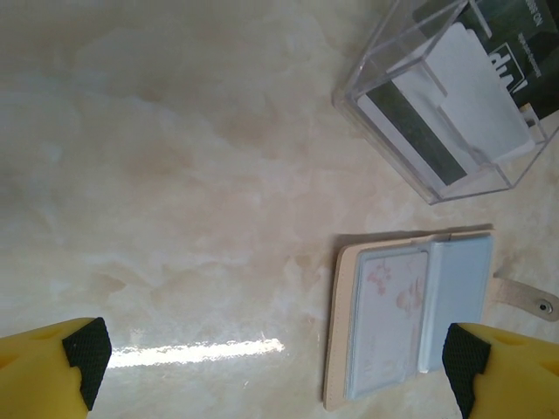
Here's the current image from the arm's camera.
To centre the card holder at x=410, y=324 in the frame, would a left or right pan of the camera help?
right
Is the tan strap at x=525, y=296 inside a full-height crop that spans from the image's left edge to the gripper?
no
